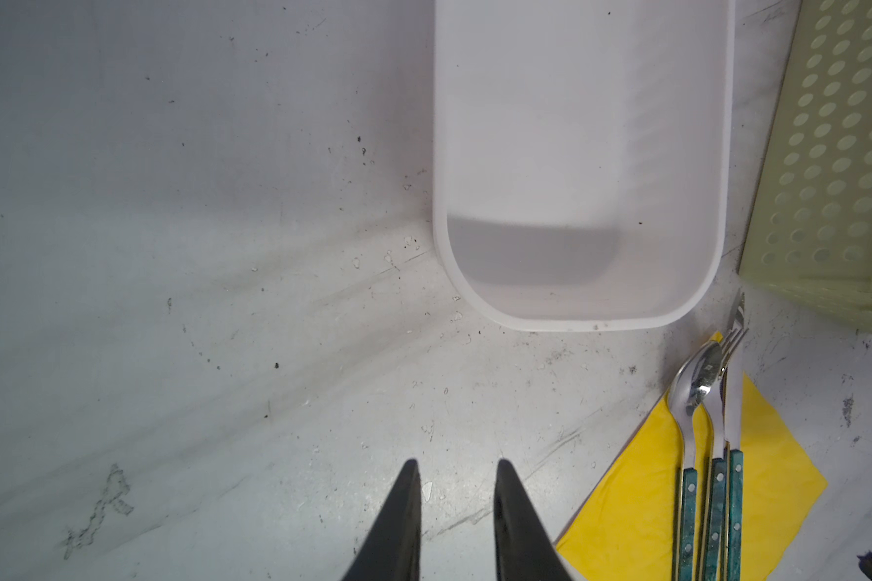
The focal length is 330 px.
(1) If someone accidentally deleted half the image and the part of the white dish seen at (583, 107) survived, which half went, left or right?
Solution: left
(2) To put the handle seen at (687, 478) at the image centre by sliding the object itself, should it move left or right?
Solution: left
